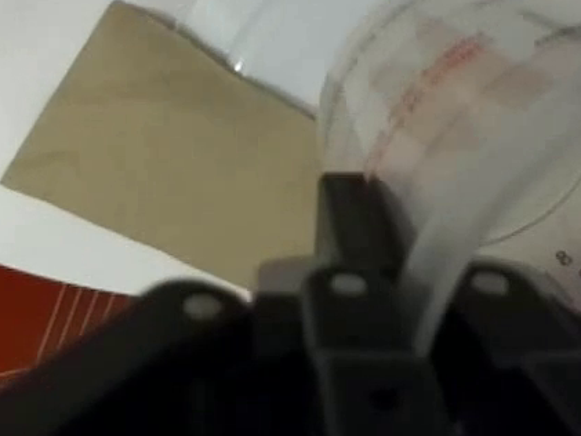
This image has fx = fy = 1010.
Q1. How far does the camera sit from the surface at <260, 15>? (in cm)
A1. I'd say 40.2cm.

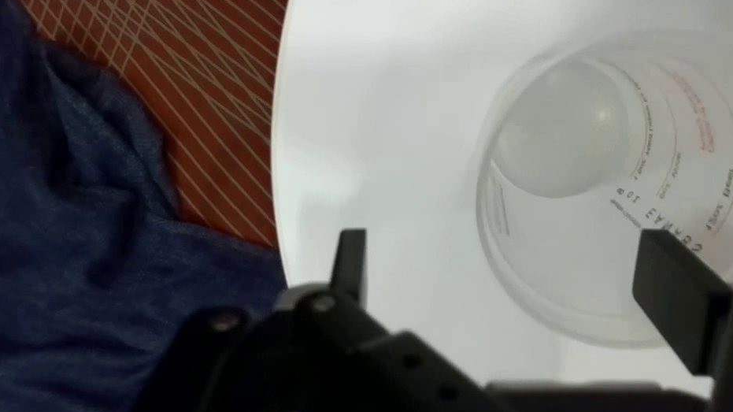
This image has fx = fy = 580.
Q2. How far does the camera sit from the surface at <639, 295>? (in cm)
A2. I'd say 15.9cm.

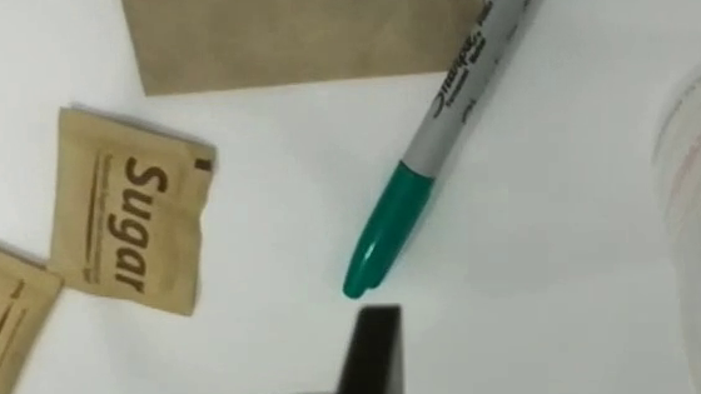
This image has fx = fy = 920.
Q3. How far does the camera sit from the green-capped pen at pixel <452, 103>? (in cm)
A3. I'd say 27.3cm.

